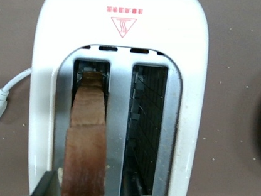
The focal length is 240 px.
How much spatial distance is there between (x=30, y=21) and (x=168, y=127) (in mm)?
227

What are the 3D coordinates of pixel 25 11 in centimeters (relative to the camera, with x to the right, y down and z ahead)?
(-13.4, -11.0, 29.4)

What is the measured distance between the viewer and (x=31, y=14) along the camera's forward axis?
0.30 meters

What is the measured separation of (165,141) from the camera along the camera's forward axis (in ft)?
0.61

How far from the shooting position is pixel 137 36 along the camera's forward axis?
16.4cm

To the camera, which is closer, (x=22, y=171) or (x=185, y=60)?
(x=185, y=60)

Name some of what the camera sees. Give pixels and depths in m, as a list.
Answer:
- browned bread slice [85, 158]: 0.108 m

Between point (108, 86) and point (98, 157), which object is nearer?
point (98, 157)

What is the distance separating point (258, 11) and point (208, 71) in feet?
0.33

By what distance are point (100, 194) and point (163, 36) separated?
0.358ft

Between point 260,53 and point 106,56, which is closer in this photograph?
point 106,56

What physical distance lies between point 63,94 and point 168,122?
0.258ft

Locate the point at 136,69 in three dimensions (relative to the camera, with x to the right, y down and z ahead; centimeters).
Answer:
(0.4, -2.2, 18.7)

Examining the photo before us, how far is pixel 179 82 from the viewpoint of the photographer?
177mm

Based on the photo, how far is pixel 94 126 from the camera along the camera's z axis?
0.12 m

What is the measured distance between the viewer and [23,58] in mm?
305

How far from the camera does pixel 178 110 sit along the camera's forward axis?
18.2cm

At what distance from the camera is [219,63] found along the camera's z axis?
346 mm
